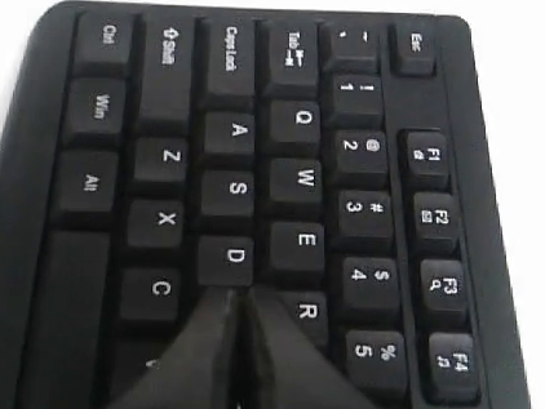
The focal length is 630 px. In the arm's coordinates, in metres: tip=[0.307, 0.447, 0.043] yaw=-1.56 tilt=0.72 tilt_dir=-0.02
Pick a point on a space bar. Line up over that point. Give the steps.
Space bar: at (62, 337)
Where the gripper would land: (226, 386)
Offset right in the image ≈ -0.042 m
Offset up in the image ≈ 0.009 m
Image right, in the arm's axes = (cos(yaw), sin(yaw)) = (cos(-1.56), sin(-1.56)) = (0.011, -1.000)
Image up, in the arm's axes = (-sin(yaw), cos(yaw)) = (1.000, 0.011)
Move = offset right * image right + offset up * image up = -0.042 * (0.011, -1.000) + 0.009 * (1.000, 0.011) = (0.009, 0.042) m
Target = tip + move = (0.307, 0.447) + (0.009, 0.042) = (0.316, 0.489) m
Length of the move = sqrt(0.009^2 + 0.042^2) = 0.043 m
Lined up to begin with (within 0.02 m)? 0.043 >= 0.02, so no
